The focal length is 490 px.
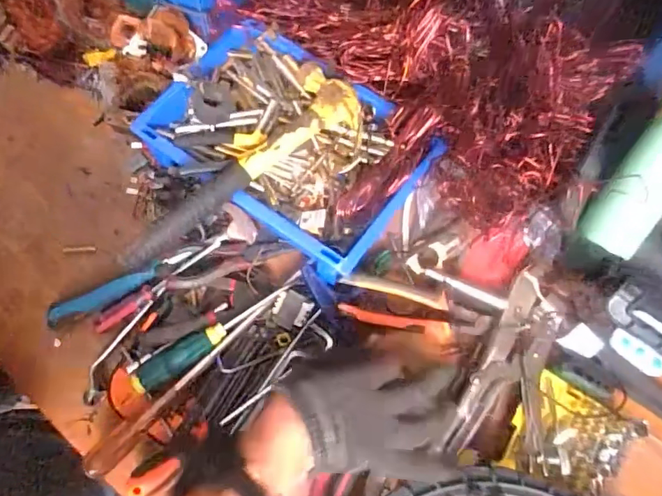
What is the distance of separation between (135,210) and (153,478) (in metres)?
0.325

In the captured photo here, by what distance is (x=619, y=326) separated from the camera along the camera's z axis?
1.904 ft

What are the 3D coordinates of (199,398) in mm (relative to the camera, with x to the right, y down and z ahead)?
(-147, 169, 541)

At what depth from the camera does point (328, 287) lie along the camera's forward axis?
1.869ft

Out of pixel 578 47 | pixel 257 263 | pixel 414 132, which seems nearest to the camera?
pixel 414 132

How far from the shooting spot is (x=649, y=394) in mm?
576

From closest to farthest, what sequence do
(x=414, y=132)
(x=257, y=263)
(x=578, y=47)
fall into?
(x=414, y=132) < (x=257, y=263) < (x=578, y=47)

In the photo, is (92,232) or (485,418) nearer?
(485,418)

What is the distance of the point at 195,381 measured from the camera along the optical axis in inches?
21.46

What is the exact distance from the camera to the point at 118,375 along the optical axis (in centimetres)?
53.5

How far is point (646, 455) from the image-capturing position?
57.3 cm

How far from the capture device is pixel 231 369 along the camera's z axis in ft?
1.800

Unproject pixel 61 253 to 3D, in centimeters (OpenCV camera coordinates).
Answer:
(-34.3, 0.7, 60.6)

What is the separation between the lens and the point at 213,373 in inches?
21.59

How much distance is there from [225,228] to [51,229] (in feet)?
0.804

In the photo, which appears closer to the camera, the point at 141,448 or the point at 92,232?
the point at 141,448

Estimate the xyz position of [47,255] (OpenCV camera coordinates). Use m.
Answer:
(-0.363, 0.009, 0.607)

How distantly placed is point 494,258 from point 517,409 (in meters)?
0.172

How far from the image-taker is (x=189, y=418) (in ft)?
1.739

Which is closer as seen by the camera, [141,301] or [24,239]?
[141,301]

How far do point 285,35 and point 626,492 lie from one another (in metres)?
0.665

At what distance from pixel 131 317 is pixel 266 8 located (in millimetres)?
413

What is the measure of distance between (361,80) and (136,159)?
31.8cm
